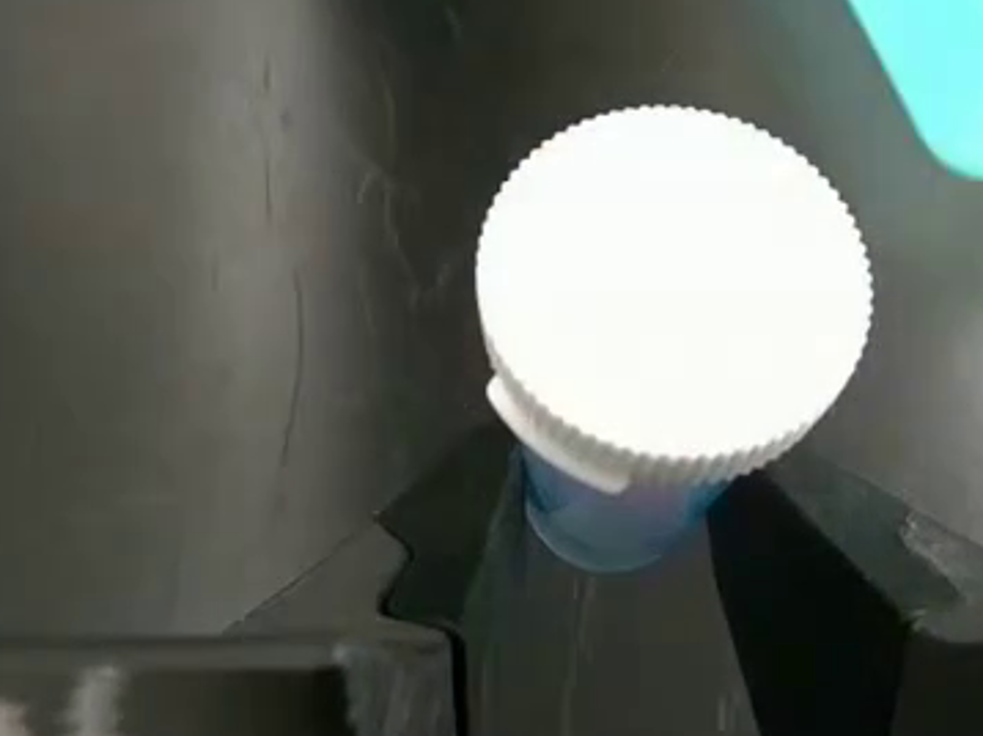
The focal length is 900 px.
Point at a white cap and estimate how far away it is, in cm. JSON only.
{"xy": [671, 245], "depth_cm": 5.6}
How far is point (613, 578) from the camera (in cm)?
21.9
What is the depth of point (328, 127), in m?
0.293
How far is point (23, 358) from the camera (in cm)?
23.2
